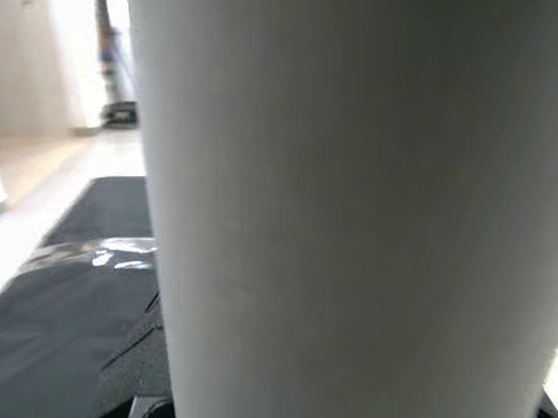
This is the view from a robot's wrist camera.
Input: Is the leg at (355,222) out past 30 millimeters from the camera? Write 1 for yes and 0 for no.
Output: 1
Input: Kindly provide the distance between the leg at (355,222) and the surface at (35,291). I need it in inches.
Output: ~17.0 inches.
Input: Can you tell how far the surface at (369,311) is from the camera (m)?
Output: ~0.049 meters.
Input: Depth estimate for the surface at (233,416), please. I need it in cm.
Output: ~5.9 centimeters.
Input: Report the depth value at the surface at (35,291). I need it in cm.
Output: ~40.4 centimeters.
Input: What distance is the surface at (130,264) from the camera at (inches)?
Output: ~17.7 inches.
